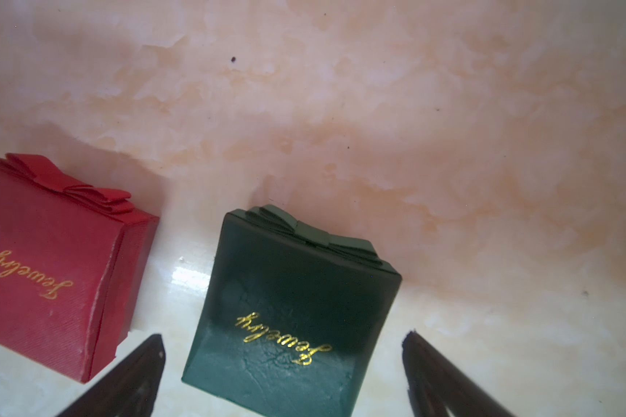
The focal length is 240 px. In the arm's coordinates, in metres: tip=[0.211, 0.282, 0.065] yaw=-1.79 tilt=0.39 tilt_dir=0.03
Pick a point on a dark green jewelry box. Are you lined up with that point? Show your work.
Dark green jewelry box: at (303, 289)
Where the gripper would land: (286, 327)
Gap right in the image: about 0.008 m
Gap up in the image: about 0.016 m
Image right, in the arm's axes = (cos(yaw), sin(yaw)) = (cos(-1.79), sin(-1.79)) = (-0.217, -0.976)
Image up, in the arm's axes = (-sin(yaw), cos(yaw)) = (0.976, -0.217)
Move = gap right * image right + gap up * image up = 0.008 * (-0.217, -0.976) + 0.016 * (0.976, -0.217) = (0.014, -0.011) m
Goal = tip + move = (0.211, 0.282) + (0.014, -0.011) = (0.225, 0.271) m
Length of the move = sqrt(0.014^2 + (-0.011)^2) = 0.018 m
Lined up (within 0.02 m)? 0.018 < 0.02, so yes
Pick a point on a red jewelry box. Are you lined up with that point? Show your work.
Red jewelry box: at (56, 244)
Where the gripper would land: (286, 327)
Gap right in the image: about -0.113 m
Gap up in the image: about 0.032 m
Image right, in the arm's axes = (cos(yaw), sin(yaw)) = (cos(-1.79), sin(-1.79)) = (-0.217, -0.976)
Image up, in the arm's axes = (-sin(yaw), cos(yaw)) = (0.976, -0.217)
Move = gap right * image right + gap up * image up = -0.113 * (-0.217, -0.976) + 0.032 * (0.976, -0.217) = (0.056, 0.103) m
Goal = tip + move = (0.211, 0.282) + (0.056, 0.103) = (0.267, 0.385) m
Length of the move = sqrt(0.056^2 + 0.103^2) = 0.117 m
Lined up (within 0.02 m)? 0.117 >= 0.02, so no
